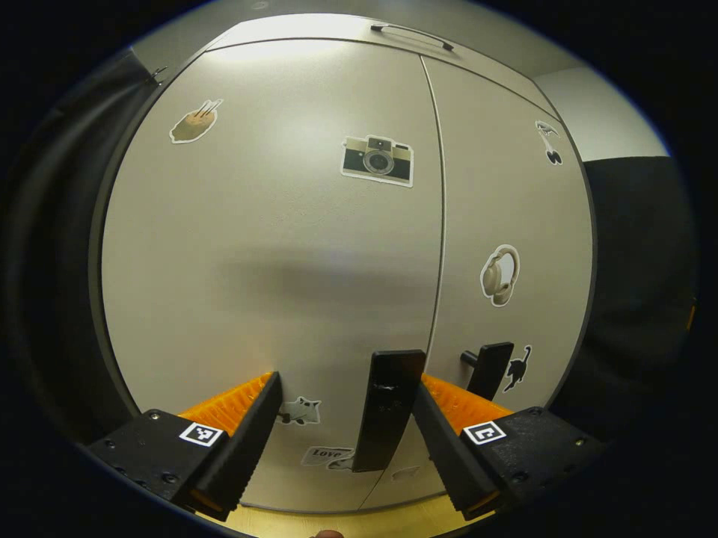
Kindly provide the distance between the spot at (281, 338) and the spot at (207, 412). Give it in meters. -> 0.079 metres
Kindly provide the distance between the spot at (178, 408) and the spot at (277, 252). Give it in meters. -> 0.191 metres
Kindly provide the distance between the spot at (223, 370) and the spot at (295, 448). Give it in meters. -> 0.107 metres
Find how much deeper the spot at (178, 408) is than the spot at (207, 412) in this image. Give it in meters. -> 0.056 metres
